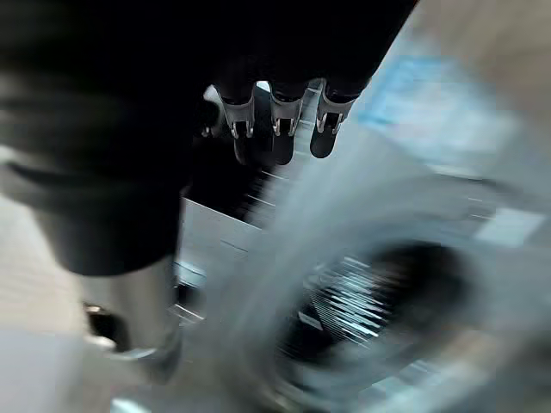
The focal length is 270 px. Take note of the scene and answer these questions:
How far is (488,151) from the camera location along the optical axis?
27.2 cm

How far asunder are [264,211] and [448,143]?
19.1 centimetres

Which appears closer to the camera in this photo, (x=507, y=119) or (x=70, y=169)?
(x=70, y=169)

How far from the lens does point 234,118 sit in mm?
161

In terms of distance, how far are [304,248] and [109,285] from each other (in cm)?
21.5

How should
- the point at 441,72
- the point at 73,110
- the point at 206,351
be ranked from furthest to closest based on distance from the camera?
1. the point at 206,351
2. the point at 441,72
3. the point at 73,110

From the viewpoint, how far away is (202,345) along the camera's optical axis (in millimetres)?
329

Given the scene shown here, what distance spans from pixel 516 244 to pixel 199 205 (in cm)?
37.6

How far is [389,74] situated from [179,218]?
0.752ft

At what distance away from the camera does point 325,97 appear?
0.117 m

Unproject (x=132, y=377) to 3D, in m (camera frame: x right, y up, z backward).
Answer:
(-0.163, -0.200, -0.343)

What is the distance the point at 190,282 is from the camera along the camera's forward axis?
0.959 ft

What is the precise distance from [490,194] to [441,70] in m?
0.147

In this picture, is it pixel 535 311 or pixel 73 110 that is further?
pixel 535 311

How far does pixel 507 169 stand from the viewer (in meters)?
0.282

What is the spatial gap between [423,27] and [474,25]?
49 mm

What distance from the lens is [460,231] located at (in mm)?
307

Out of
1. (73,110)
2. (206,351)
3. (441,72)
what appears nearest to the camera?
(73,110)

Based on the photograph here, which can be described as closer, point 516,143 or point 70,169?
point 70,169

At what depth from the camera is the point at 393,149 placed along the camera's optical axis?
260 millimetres

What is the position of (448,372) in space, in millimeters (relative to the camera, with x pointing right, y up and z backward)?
(291, -240, -420)

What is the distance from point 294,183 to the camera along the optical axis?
0.262m

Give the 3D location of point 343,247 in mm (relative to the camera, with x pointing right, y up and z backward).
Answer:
(90, -31, -298)
